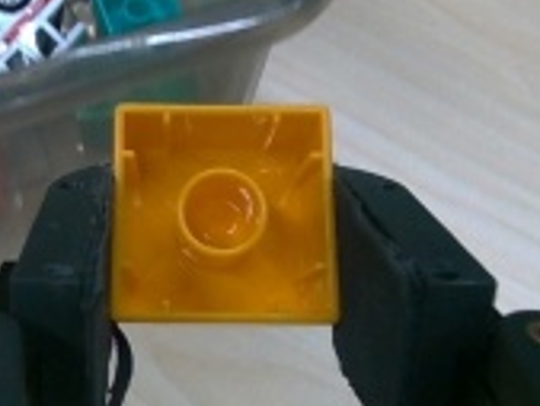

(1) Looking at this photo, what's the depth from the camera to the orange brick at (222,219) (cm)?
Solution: 10.5
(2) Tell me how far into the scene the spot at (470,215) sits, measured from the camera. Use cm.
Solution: 28.4
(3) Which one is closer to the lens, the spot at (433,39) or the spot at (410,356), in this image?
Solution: spot at (410,356)
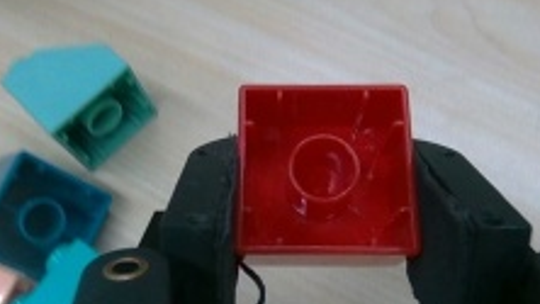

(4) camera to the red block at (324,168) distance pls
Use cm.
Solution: 10.1
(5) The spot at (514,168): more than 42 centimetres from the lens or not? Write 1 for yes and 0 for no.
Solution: 0
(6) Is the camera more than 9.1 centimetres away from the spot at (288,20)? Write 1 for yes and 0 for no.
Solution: 1
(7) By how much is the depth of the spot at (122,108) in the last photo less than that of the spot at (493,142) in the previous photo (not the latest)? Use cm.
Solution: 11.6
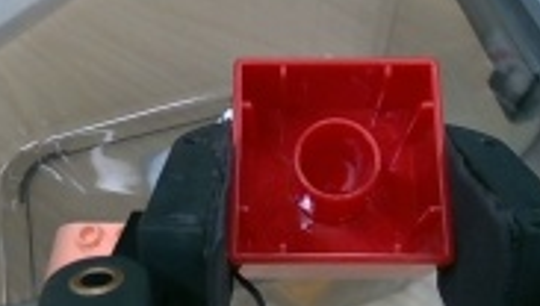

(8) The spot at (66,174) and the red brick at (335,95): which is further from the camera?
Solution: spot at (66,174)
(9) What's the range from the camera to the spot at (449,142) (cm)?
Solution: 9.5
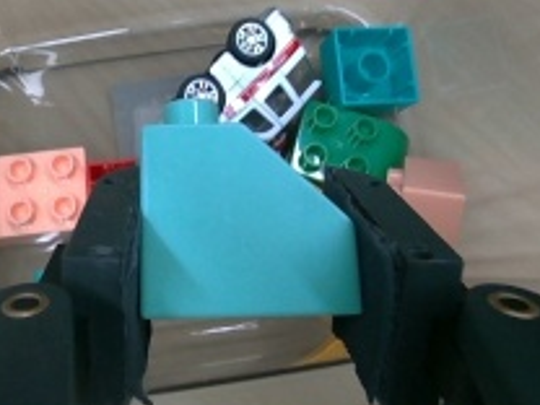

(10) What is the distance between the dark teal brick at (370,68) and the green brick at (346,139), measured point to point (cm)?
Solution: 3.1
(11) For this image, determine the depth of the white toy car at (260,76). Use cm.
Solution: 20.2
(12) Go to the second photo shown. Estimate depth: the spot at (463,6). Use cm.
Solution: 19.8
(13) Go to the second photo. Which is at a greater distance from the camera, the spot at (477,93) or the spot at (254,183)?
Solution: spot at (477,93)
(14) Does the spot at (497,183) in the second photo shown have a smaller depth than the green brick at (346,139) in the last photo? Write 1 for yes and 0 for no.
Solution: 1
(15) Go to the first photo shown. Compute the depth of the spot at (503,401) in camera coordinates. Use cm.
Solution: 7.2
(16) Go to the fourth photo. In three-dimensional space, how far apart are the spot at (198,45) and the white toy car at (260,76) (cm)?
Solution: 5.8
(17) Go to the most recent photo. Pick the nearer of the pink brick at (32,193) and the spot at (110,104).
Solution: pink brick at (32,193)
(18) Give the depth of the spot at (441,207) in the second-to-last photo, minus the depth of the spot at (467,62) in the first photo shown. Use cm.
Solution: -22.3
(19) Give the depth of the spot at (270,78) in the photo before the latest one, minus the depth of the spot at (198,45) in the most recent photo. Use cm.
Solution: -14.3
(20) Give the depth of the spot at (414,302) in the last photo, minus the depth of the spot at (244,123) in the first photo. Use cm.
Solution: -3.3
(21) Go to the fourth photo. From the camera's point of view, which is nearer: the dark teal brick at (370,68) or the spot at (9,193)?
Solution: spot at (9,193)
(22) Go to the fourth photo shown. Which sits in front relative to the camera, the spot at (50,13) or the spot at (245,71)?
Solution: spot at (245,71)
